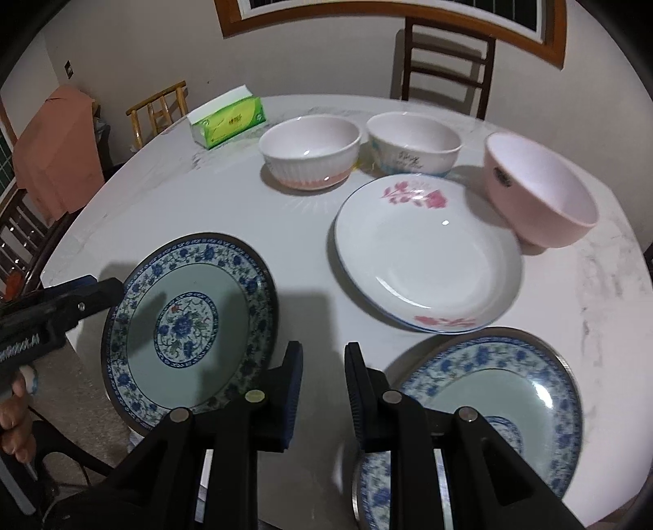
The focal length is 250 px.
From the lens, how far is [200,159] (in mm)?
374

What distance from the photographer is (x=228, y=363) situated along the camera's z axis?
0.574ft

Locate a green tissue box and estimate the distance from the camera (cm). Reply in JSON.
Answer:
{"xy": [227, 122], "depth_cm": 36.7}

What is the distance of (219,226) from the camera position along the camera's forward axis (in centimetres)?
26.5

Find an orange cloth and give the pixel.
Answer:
(56, 159)

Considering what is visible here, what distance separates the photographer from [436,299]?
189 mm

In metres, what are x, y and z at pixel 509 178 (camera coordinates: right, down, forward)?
(0.159, -0.088, 0.155)

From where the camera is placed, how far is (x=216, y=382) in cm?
16.8

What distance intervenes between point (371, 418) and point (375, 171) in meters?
0.290

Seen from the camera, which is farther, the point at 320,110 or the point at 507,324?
the point at 320,110

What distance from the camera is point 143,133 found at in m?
1.163

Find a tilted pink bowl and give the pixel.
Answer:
(539, 192)

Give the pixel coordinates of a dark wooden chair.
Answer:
(447, 74)

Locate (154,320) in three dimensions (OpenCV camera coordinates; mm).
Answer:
(-161, 37, 200)

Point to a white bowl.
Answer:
[415,146]

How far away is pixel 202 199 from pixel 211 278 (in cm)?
15.1

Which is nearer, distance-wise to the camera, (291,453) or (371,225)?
(291,453)

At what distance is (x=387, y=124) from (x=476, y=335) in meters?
0.268

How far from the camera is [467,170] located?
283 millimetres

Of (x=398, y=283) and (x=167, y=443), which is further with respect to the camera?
(x=398, y=283)

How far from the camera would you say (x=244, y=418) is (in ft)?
0.217

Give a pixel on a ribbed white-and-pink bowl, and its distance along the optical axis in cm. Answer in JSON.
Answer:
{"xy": [309, 150], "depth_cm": 29.3}

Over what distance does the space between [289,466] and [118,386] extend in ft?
0.536
